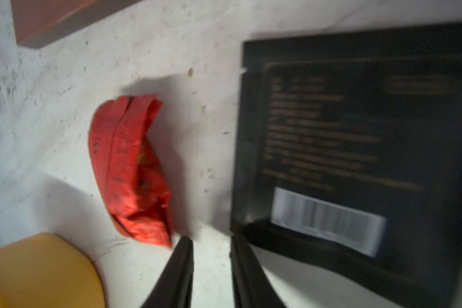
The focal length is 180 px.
The in-plane displacement between the gripper axis and the crinkled red sachet at (132,185) amounts to 4 centimeters left and 3 centimeters up.
